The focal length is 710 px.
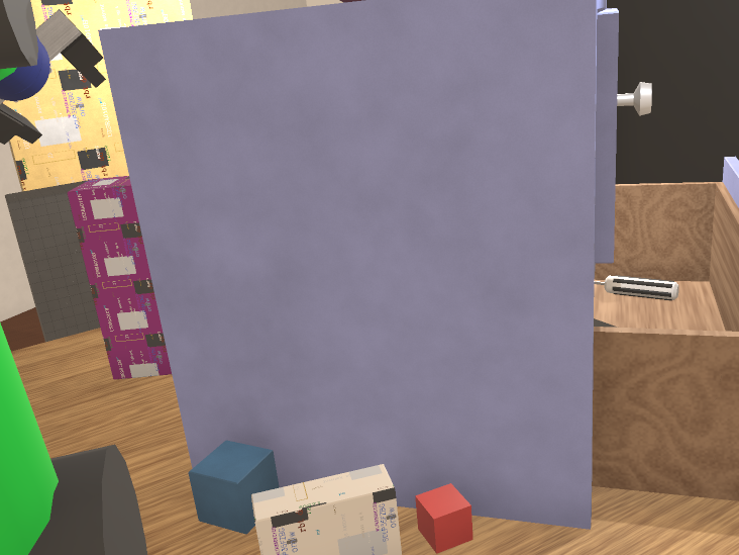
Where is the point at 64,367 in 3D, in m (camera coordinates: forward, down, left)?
(0.826, 0.104, 0.354)

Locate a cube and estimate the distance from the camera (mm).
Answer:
(444,518), 468 mm

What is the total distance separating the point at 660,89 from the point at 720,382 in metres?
0.540

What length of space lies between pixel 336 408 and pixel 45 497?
0.283 meters

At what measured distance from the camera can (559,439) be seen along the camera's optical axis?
0.464 meters

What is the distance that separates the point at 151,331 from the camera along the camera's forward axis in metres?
0.762

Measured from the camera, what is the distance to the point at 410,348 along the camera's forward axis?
476 mm

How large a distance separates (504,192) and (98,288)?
0.492m

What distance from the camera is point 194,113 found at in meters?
0.466

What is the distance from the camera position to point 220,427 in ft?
1.814

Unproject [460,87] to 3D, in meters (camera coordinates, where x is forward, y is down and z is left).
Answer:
(0.407, -0.109, -0.053)

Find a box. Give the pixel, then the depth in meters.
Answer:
[119, 277], 0.741 meters

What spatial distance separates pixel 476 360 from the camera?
464 mm

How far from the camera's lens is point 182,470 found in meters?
0.600

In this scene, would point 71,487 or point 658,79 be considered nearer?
point 71,487

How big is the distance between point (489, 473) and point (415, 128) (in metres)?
0.242

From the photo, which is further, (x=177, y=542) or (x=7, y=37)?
(x=177, y=542)

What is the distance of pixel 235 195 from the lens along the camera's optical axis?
1.566 feet

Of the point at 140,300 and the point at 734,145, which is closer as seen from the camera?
the point at 140,300
